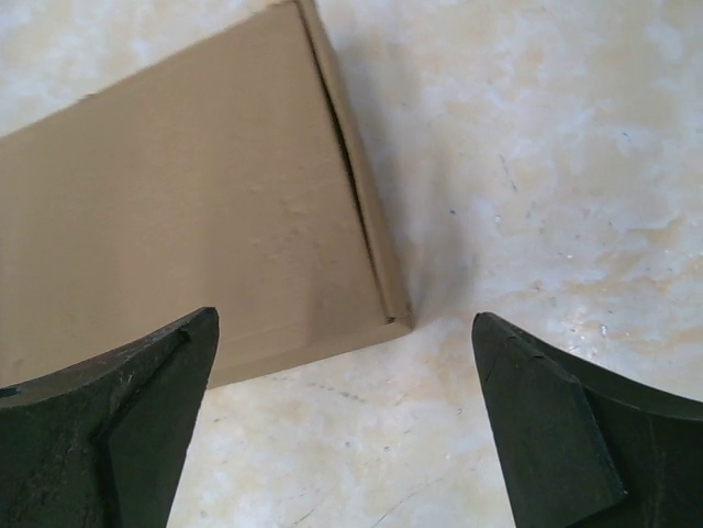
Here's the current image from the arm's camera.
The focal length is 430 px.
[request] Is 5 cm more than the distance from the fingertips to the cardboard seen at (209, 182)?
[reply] No
